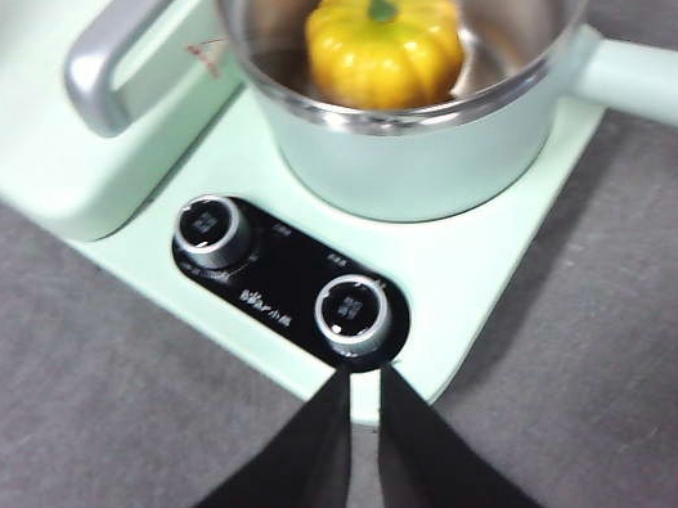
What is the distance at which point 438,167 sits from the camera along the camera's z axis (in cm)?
24.5

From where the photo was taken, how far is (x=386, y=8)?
0.914ft

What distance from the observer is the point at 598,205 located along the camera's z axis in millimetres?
339

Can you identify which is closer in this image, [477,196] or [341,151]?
[341,151]

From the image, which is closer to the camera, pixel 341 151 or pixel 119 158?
pixel 341 151

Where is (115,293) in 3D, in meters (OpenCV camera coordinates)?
(-0.139, 0.025, 0.368)

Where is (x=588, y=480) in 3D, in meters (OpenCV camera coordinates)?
(0.123, 0.111, 0.283)

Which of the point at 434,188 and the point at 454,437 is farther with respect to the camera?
the point at 434,188

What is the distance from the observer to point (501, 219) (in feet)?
0.934

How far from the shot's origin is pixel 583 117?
30.0 cm

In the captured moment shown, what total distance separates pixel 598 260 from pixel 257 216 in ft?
0.632

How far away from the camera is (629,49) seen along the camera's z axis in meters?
0.235

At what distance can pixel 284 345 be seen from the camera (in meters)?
0.277

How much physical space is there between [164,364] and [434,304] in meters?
0.168

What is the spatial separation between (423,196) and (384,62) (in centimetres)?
6.8

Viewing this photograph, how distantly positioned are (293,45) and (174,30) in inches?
2.58

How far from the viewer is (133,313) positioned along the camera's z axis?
1.184ft

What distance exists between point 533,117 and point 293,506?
0.212 metres

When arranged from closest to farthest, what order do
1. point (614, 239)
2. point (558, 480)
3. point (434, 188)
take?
point (434, 188)
point (558, 480)
point (614, 239)

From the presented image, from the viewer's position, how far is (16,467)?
334mm

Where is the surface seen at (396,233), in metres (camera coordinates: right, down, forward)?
(0.029, -0.010, 0.291)

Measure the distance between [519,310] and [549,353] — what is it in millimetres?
28

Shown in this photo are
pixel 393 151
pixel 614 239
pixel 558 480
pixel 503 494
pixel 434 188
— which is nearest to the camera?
pixel 503 494
